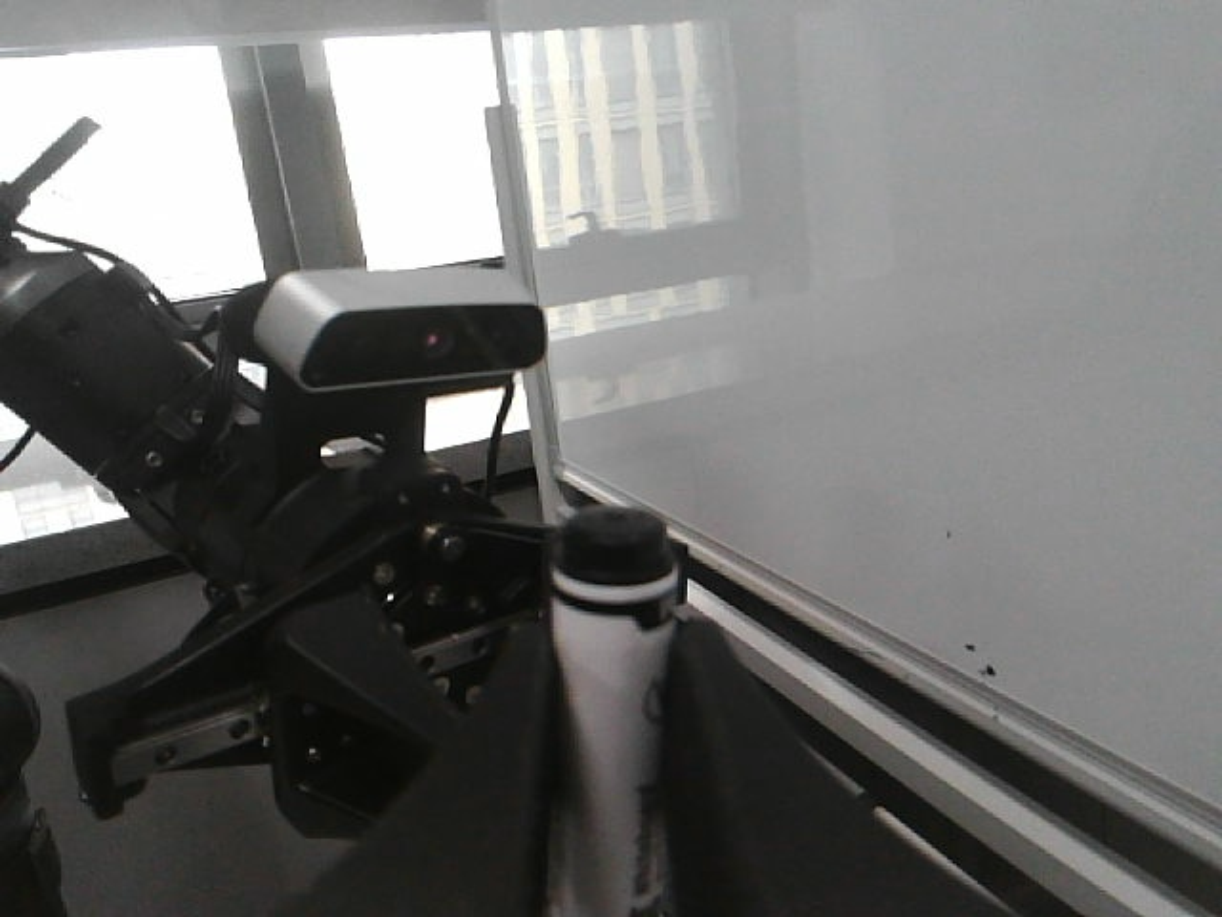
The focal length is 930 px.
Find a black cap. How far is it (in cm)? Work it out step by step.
Pixel: (608, 545)
Endpoints: (552, 545), (669, 545)
Span in the image = 669 - 552 = 117 px
Real span ≈ 1.4 cm
Distance from the camera = focal length × real span / span in the image = 930 × 1.4 / 117 = 11.1 cm
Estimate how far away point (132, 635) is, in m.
0.721
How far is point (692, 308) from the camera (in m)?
0.539
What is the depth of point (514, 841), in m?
0.070
